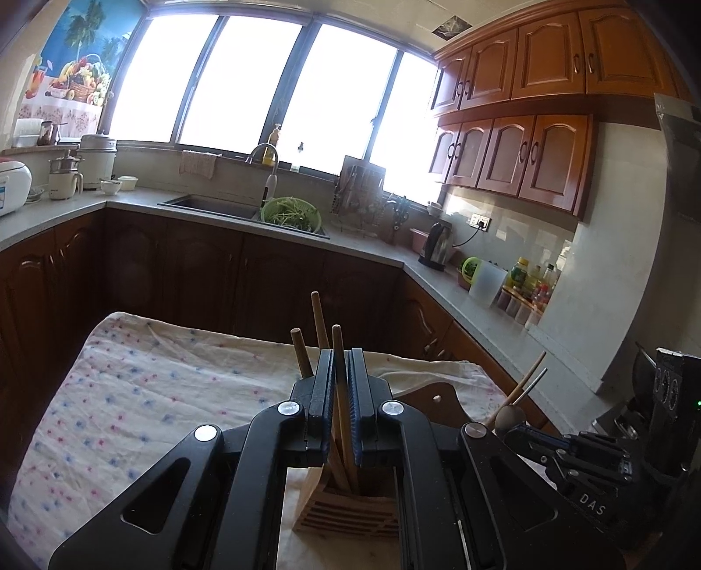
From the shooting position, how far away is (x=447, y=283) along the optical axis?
110.3cm

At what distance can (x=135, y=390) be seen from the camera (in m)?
0.264

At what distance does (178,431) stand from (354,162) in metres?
1.588

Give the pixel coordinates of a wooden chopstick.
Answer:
(338, 350)

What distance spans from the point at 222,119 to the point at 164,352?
1701mm

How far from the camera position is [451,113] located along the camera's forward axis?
1250 mm

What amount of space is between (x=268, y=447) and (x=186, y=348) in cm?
38.2

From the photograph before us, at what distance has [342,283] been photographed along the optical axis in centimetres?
120.6

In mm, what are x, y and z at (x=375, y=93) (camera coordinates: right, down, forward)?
(266, -1359, 1523)

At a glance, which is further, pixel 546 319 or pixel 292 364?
pixel 546 319

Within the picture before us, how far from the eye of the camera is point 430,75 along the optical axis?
4.894ft

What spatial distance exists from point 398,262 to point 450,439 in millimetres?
1182

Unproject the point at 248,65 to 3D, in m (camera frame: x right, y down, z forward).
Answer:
(-0.603, -1.510, 1.296)

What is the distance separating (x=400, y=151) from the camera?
171.4 centimetres

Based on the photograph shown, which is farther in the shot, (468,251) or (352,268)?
(468,251)

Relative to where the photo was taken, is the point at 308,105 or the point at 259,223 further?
the point at 308,105

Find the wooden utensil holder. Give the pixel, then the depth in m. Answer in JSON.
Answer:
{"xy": [350, 508], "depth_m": 0.151}

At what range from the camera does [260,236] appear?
1.058 metres

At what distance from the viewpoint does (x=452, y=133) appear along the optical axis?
1384 millimetres
